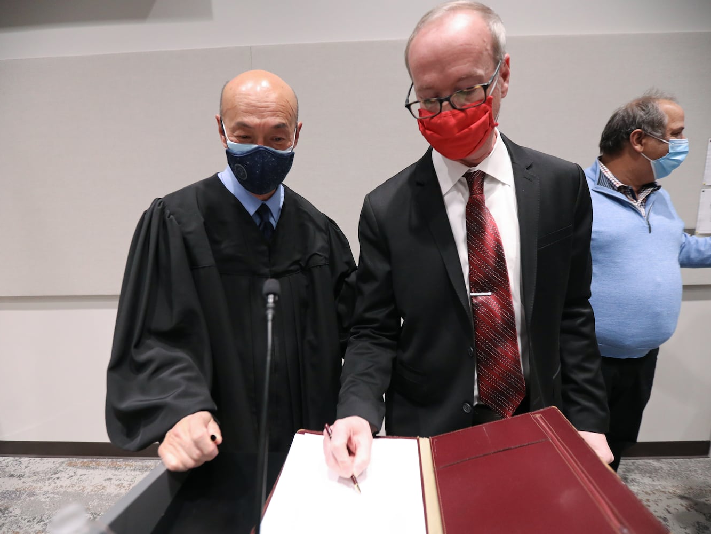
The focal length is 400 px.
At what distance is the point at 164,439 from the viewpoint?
35.6 inches

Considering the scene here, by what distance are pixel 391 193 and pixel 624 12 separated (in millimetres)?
2020

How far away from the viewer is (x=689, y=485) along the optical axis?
2.34m

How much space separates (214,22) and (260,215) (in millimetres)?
1578

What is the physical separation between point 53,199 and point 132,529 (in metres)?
2.45

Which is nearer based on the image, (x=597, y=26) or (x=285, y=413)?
(x=285, y=413)

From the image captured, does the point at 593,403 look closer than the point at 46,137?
Yes

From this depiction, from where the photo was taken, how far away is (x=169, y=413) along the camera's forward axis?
0.92 m

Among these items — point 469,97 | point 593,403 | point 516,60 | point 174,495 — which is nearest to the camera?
point 174,495

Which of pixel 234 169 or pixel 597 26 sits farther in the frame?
pixel 597 26

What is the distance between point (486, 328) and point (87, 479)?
9.33ft

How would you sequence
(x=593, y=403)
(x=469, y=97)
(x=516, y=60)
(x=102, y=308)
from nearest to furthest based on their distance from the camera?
(x=469, y=97), (x=593, y=403), (x=516, y=60), (x=102, y=308)

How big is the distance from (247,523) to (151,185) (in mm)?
2197

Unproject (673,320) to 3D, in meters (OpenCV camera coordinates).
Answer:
(1.44, 0.24, 1.80)

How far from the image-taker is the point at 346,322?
129 centimetres

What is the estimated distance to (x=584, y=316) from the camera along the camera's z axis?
113 centimetres

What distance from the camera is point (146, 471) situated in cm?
263

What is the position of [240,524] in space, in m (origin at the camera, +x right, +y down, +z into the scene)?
(-0.18, 0.40, 0.64)

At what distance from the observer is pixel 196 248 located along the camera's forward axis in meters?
1.18

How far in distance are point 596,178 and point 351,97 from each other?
1.30m

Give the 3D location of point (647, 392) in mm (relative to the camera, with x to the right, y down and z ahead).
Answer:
(1448, 619, 1973)

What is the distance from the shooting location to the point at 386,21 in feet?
7.08

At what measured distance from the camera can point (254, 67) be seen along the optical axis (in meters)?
2.22
